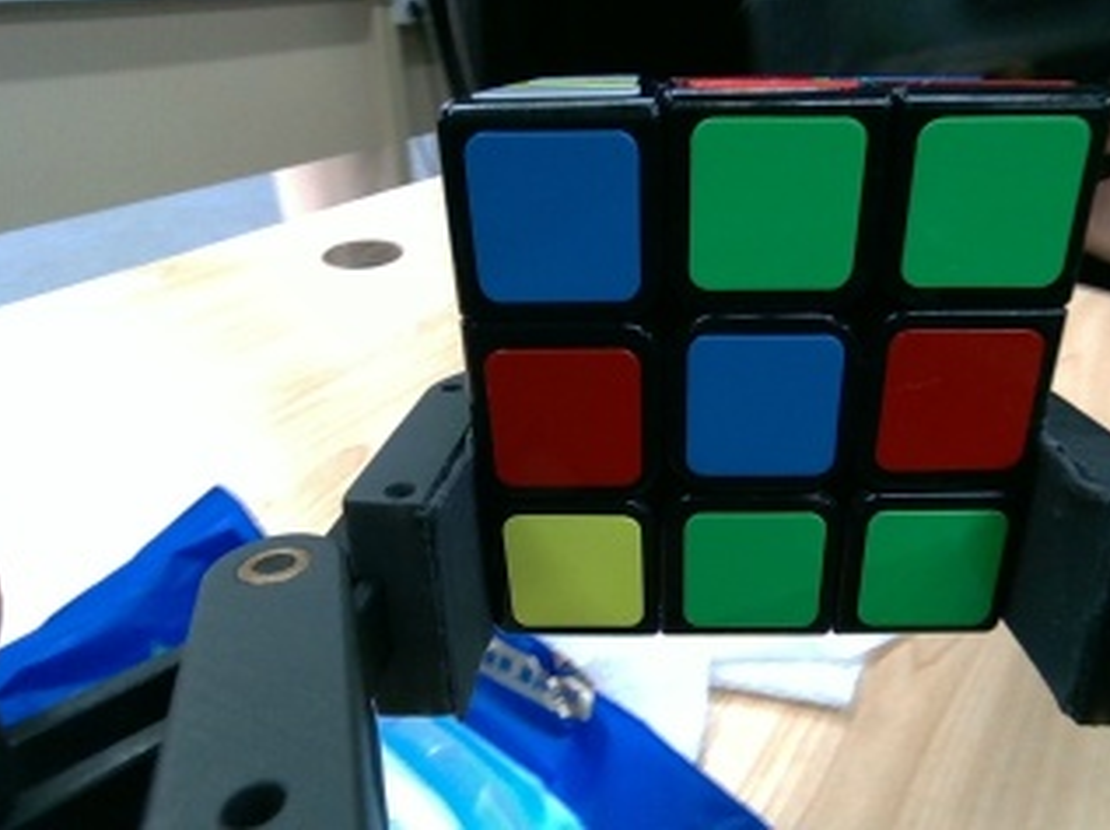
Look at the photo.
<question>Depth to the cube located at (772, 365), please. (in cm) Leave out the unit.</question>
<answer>7.9</answer>
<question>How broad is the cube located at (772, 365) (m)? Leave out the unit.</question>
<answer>0.062</answer>
